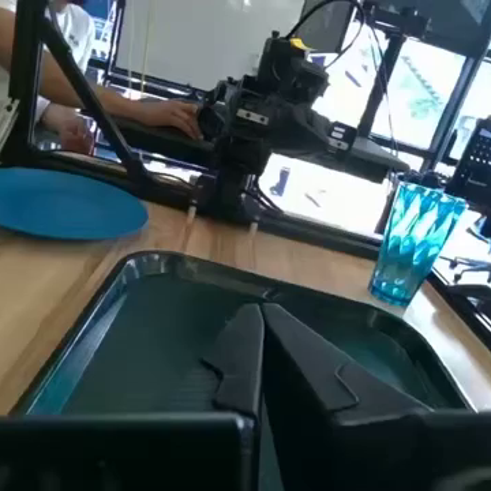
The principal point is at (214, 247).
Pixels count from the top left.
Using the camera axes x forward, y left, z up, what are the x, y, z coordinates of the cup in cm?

[57.7, -26.7, 4.6]

